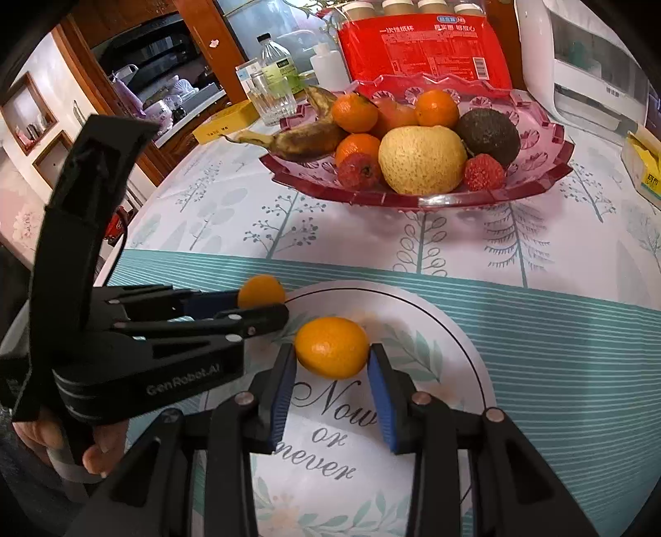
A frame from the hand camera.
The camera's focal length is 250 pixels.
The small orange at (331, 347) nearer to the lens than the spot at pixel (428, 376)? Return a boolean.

true

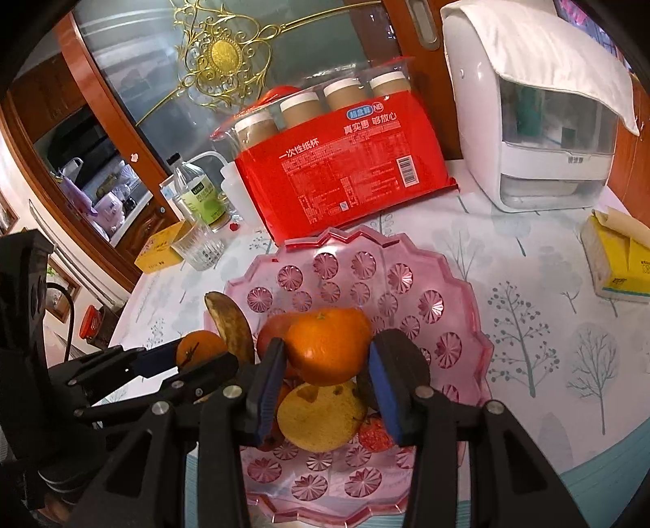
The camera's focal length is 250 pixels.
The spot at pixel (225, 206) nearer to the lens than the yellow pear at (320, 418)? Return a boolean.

false

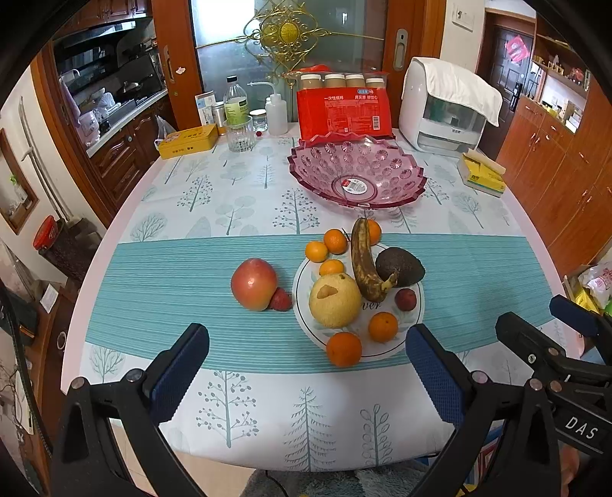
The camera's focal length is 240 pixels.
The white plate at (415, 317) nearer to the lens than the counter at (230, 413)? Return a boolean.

false

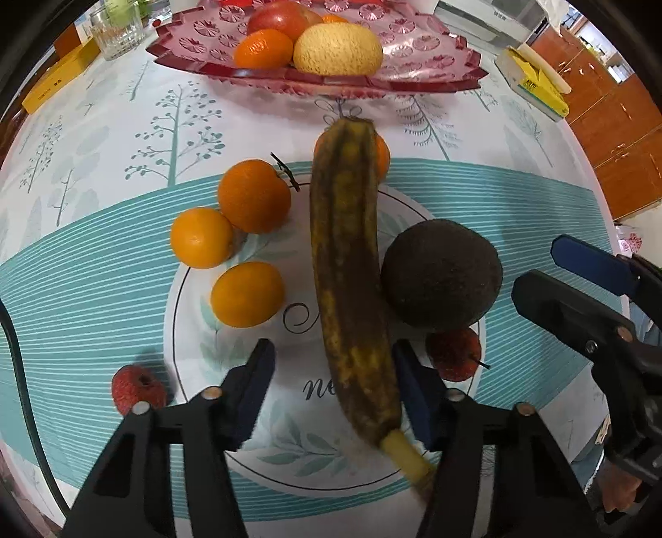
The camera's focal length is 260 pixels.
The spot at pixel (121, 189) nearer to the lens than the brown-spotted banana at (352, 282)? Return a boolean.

false

